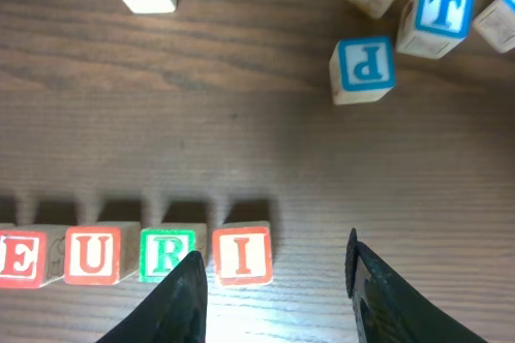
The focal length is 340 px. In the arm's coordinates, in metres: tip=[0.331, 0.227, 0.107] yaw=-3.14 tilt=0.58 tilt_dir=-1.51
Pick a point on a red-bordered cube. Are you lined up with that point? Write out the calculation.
Red-bordered cube: at (241, 240)
Where the gripper would land: (274, 244)
Gap right in the image ≈ -0.017 m
Gap up in the image ≈ 0.002 m
Image right, in the arm's axes = (cos(yaw), sin(yaw)) = (cos(-3.14), sin(-3.14)) = (-1.000, -0.002)
Image up, in the arm's axes = (-sin(yaw), cos(yaw)) = (0.002, -1.000)
Move = gap right * image right + gap up * image up = -0.017 * (-1.000, -0.002) + 0.002 * (0.002, -1.000) = (0.017, -0.002) m
New position = tip + move = (0.331, 0.227) + (0.017, -0.002) = (0.348, 0.225) m
Distance to move = sqrt(0.017^2 + (-0.002)^2) = 0.017 m
Lined up (within 0.02 m)? 0.017 < 0.02, so yes
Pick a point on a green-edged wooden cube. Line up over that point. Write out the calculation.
Green-edged wooden cube: at (170, 240)
Where the gripper would land: (274, 244)
Gap right in the image ≈ -0.055 m
Gap up in the image ≈ 0.001 m
Image right, in the arm's axes = (cos(yaw), sin(yaw)) = (cos(-3.14), sin(-3.14)) = (-1.000, -0.002)
Image up, in the arm's axes = (-sin(yaw), cos(yaw)) = (0.002, -1.000)
Move = gap right * image right + gap up * image up = -0.055 * (-1.000, -0.002) + 0.001 * (0.002, -1.000) = (0.055, -0.001) m
New position = tip + move = (0.331, 0.227) + (0.055, -0.001) = (0.386, 0.226) m
Distance to move = sqrt(0.055^2 + (-0.001)^2) = 0.055 m
Already lined up (within 0.02 m)? 0.055 >= 0.02, so no
